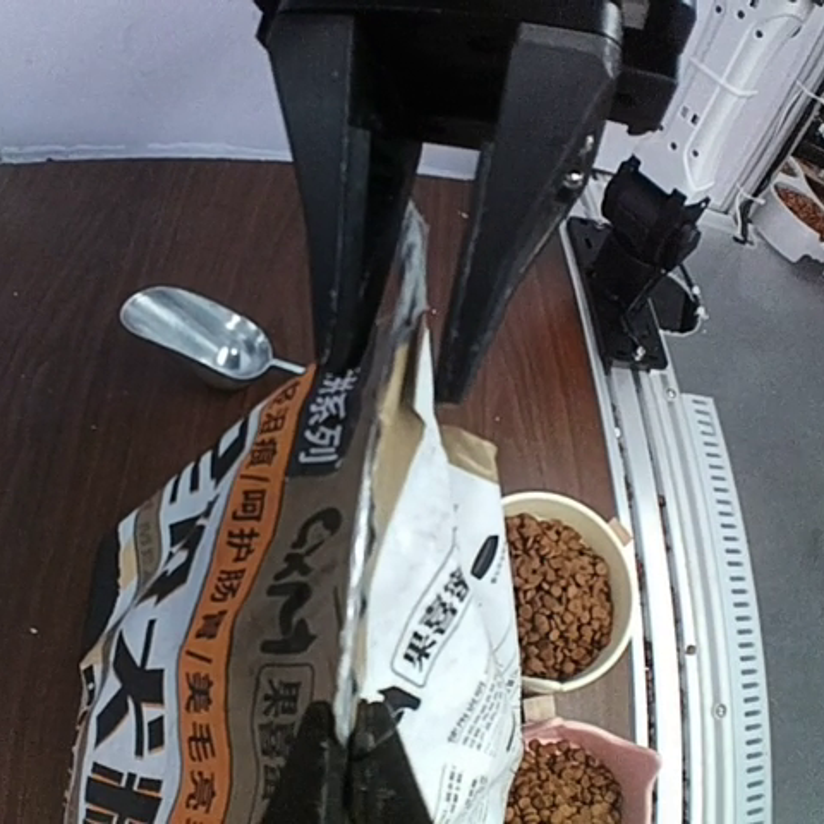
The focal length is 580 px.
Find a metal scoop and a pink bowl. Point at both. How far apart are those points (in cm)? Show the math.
Metal scoop: at (229, 351), depth ~ 41.8 cm
Pink bowl: at (637, 764), depth ~ 26.2 cm
Offset in the image plane ~ 35.3 cm
Depth offset = 41.8 - 26.2 = 15.6 cm
Total distance = sqrt(offset in the image plane**2 + depth offset**2) = sqrt(35.3**2 + 15.6**2) = 38.6 cm
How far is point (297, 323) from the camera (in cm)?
47.9
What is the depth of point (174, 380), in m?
0.444
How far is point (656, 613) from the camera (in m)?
0.369
